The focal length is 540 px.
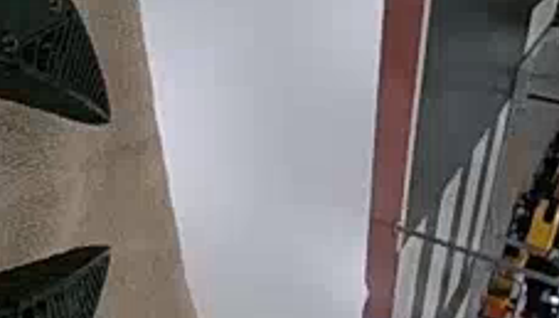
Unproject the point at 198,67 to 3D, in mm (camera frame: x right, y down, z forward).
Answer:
(-51, -58, 343)

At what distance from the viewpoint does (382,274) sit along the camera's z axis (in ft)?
12.44

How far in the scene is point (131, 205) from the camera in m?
0.29

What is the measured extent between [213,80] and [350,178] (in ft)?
0.94

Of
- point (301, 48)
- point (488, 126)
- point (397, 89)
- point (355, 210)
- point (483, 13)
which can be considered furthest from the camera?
point (488, 126)

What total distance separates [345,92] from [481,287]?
8545 millimetres

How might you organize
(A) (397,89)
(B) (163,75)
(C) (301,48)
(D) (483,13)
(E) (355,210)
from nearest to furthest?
1. (B) (163,75)
2. (C) (301,48)
3. (E) (355,210)
4. (A) (397,89)
5. (D) (483,13)

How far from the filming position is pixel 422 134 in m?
3.64

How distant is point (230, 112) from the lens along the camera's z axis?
0.38 metres

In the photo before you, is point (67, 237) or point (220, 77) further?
point (220, 77)

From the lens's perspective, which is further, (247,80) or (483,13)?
(483,13)

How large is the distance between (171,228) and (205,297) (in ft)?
0.37

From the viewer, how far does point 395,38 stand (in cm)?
296.5

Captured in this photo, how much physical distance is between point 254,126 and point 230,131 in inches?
1.22

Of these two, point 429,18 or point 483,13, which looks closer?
point 429,18

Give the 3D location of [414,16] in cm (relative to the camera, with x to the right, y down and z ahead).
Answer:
(77.7, -81.8, 307.4)

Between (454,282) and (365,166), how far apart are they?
601.4 cm

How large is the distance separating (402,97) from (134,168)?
3.12m

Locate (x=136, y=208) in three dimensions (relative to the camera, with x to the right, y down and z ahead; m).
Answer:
(-0.080, 0.028, 0.299)

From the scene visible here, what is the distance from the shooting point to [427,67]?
3.41 metres

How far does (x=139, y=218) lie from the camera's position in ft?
0.99

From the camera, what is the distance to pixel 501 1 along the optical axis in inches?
179.78

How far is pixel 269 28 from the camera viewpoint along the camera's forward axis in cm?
39.8
